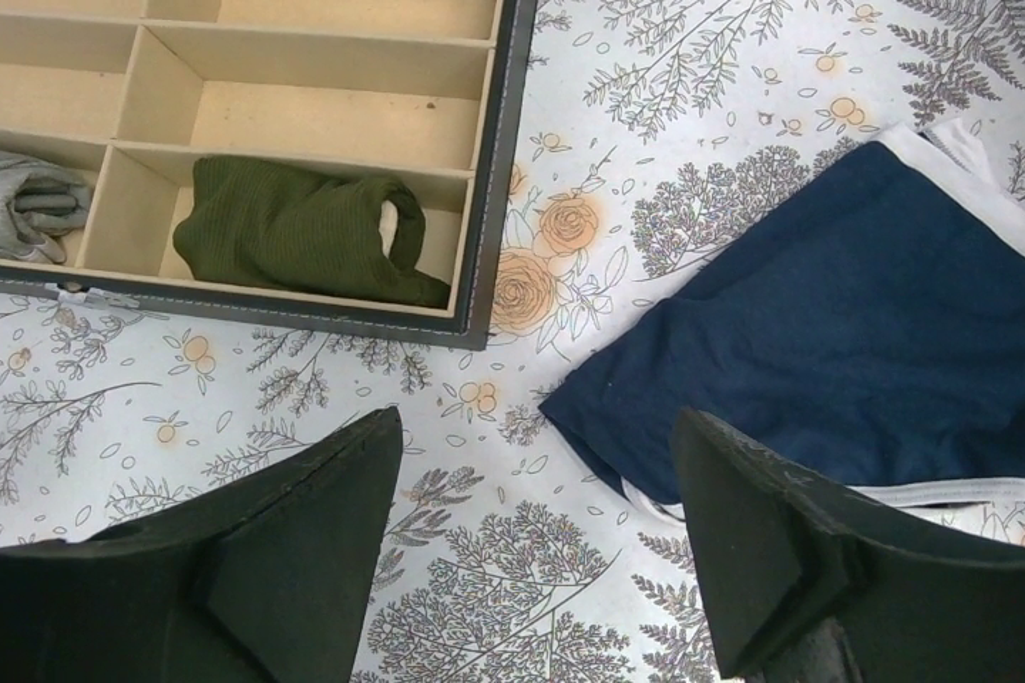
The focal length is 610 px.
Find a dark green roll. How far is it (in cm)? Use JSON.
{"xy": [312, 235], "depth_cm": 23.6}
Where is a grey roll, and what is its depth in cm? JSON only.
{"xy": [6, 199], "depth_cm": 25.7}
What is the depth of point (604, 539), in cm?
26.7
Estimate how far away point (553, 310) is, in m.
0.285
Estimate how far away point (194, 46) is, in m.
0.284
